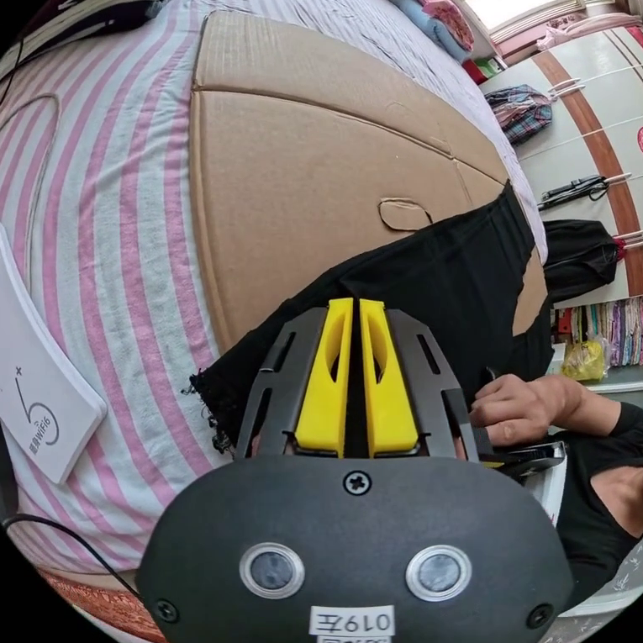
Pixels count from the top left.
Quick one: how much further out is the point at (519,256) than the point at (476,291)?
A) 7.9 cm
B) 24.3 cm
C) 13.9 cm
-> B)
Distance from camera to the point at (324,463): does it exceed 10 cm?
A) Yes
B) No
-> B)
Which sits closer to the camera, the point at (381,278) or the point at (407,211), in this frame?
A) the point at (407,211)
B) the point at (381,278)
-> B)
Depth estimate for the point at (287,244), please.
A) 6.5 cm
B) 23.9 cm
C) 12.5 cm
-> B)
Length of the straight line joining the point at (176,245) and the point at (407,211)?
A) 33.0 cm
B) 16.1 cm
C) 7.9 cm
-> A)
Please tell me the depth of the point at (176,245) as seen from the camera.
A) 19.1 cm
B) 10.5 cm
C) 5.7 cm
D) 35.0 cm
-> A)
